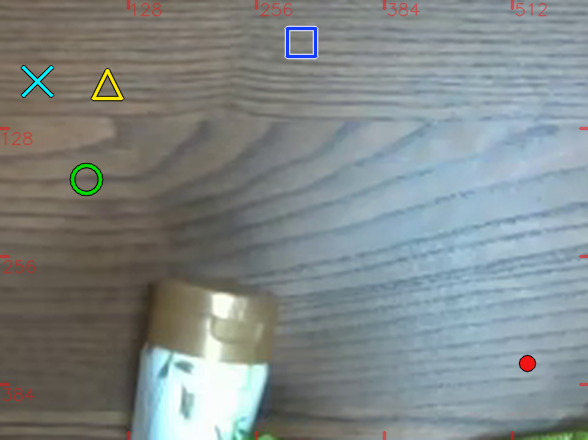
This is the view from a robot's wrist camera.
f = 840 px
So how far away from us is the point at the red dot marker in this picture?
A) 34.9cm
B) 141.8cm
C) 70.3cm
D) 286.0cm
A

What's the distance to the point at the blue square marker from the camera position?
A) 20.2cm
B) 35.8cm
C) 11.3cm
B

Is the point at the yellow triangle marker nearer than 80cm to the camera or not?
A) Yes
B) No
A

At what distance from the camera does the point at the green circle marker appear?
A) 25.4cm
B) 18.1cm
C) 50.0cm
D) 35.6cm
D

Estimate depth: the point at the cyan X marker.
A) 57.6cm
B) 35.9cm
B

